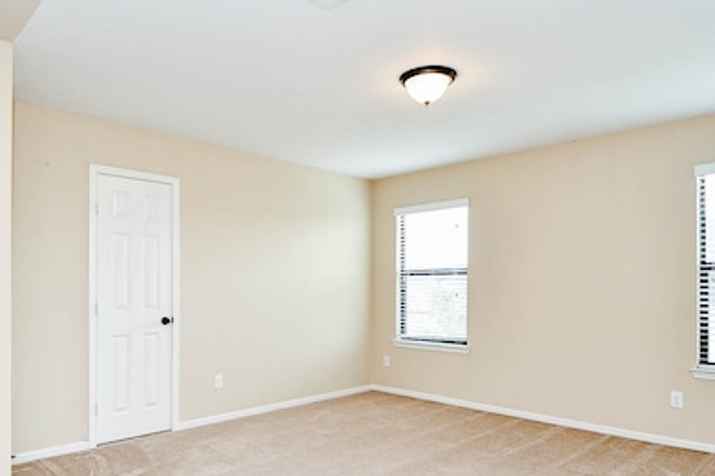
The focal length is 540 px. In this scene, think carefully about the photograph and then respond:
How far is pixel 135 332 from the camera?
422 cm

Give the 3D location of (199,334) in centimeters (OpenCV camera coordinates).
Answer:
(-144, 88, 469)

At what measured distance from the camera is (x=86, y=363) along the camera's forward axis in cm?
388

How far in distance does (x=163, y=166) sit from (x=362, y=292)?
2852mm

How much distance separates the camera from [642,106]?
425cm

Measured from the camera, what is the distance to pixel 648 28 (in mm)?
3026

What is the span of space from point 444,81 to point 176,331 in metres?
2.92

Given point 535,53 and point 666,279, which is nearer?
point 535,53

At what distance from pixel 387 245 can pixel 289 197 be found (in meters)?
1.42

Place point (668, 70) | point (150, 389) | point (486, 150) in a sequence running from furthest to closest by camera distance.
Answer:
point (486, 150) → point (150, 389) → point (668, 70)

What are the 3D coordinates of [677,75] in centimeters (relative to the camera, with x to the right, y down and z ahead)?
(190, -96, 367)

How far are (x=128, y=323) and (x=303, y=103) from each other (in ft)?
7.32

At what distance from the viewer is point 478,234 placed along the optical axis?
566 cm

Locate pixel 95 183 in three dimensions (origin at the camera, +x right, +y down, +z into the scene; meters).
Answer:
(-2.06, -0.43, 4.07)

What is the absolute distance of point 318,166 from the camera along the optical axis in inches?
233

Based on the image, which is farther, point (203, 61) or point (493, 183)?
point (493, 183)

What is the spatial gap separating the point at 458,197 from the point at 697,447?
2946 mm

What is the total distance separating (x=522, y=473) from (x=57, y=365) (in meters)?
3.40

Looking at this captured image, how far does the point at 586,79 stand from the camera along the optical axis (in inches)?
145

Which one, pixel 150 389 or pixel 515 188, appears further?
pixel 515 188

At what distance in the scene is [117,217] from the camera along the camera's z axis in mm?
4188

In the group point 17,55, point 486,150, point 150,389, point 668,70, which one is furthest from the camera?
point 486,150

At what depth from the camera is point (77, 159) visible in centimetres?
398
